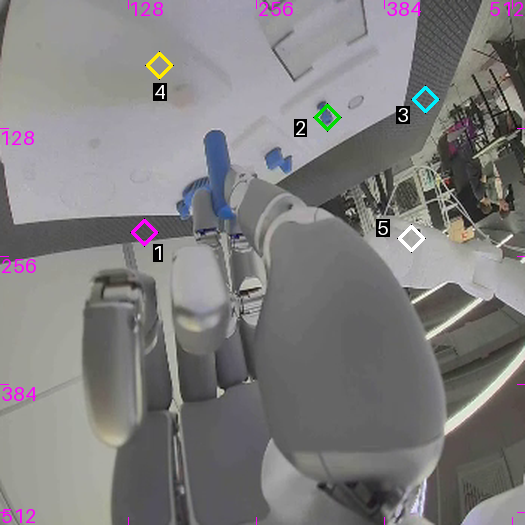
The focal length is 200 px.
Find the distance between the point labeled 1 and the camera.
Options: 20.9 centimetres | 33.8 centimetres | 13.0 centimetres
33.8 centimetres

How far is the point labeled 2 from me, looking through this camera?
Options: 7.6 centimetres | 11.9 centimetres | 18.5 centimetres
18.5 centimetres

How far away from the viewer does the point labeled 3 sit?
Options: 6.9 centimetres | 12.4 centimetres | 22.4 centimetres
22.4 centimetres

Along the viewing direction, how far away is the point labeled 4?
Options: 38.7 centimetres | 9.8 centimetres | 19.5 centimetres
9.8 centimetres

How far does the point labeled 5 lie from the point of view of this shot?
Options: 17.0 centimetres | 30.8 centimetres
30.8 centimetres

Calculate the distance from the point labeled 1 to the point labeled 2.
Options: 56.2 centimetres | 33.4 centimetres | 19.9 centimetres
33.4 centimetres

